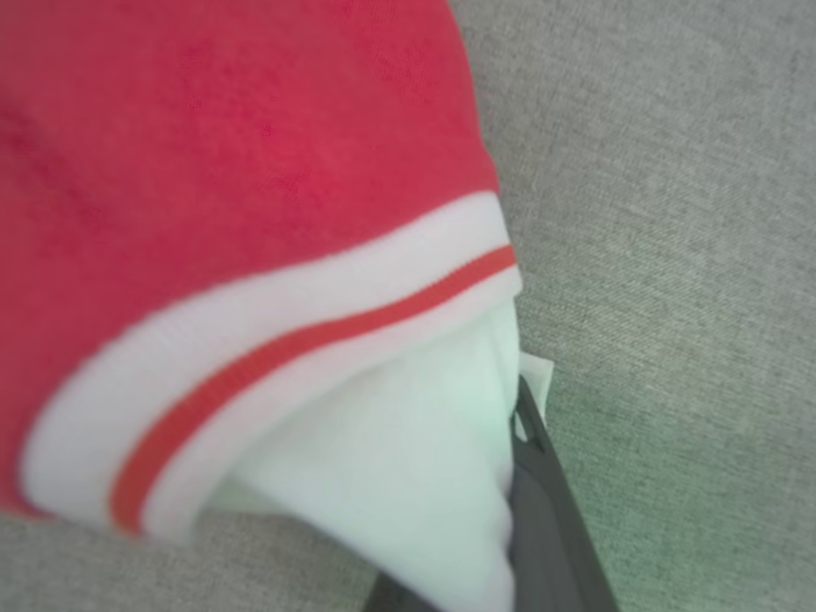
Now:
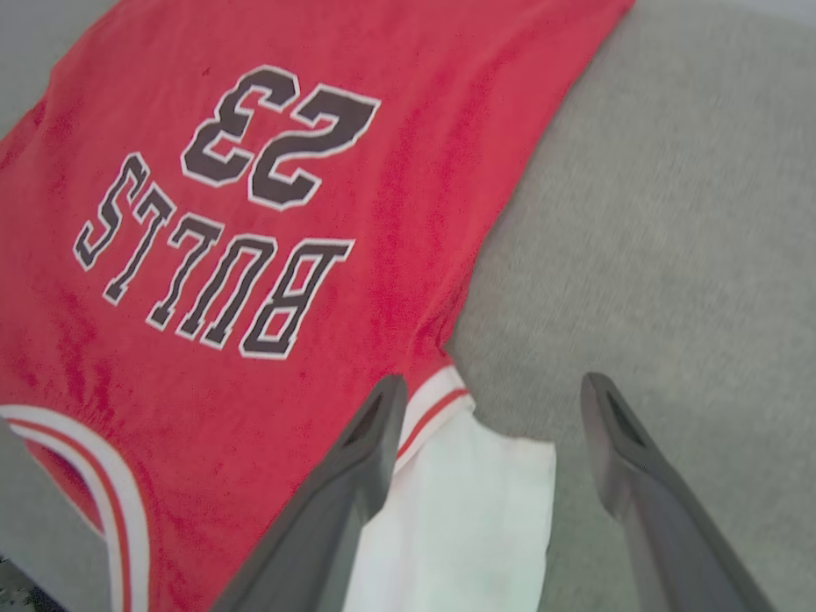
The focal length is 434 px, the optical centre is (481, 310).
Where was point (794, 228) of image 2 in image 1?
out of view
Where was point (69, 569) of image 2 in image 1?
out of view
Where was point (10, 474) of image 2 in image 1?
out of view
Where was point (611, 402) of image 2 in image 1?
on the gripper
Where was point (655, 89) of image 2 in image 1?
out of view
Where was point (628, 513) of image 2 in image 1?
on the gripper
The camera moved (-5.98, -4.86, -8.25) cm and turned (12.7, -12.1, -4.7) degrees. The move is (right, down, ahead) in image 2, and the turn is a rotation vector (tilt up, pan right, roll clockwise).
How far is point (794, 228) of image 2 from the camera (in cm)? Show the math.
Match in image 1: out of view, so can't triangulate
Depth ≈ 21.4 cm
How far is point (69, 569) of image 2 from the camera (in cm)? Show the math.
Match in image 1: out of view, so can't triangulate
Depth ≈ 20.0 cm
